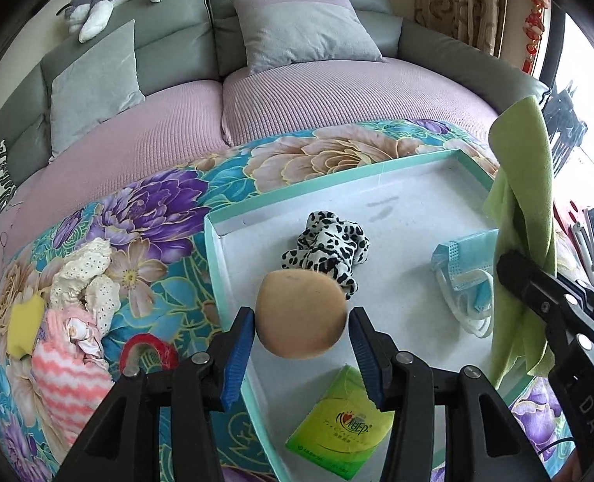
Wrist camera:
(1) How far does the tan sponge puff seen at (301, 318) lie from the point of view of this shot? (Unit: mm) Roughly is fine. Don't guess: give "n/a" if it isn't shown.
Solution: 108
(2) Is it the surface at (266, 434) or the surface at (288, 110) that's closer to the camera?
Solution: surface at (266, 434)
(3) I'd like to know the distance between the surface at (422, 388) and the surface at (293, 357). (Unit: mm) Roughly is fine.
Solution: 68
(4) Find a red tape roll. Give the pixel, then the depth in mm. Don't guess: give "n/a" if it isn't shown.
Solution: (149, 351), 150 mm
